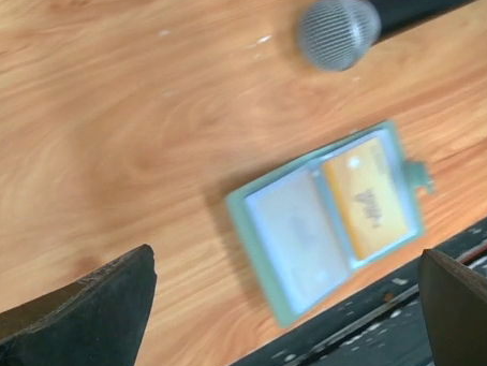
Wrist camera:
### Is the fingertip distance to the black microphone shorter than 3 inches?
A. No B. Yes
A.

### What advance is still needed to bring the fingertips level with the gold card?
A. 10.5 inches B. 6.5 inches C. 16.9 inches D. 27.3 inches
B.

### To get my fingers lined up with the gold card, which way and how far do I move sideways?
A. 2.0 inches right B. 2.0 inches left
A.

